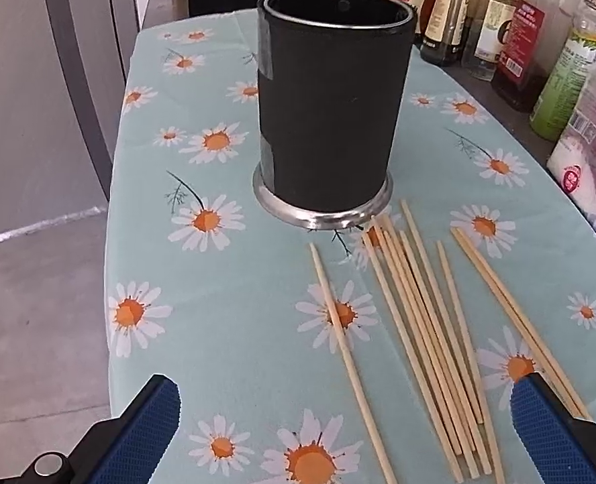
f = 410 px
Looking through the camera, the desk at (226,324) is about 27.3 centimeters away.
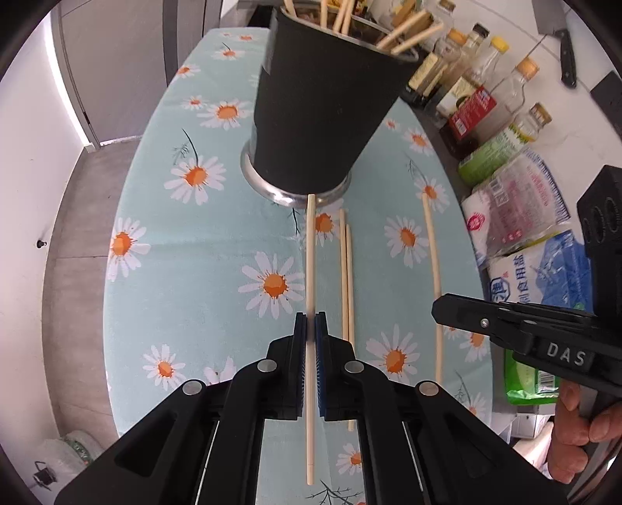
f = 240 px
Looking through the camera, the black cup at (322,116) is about 13.5 centimeters away.
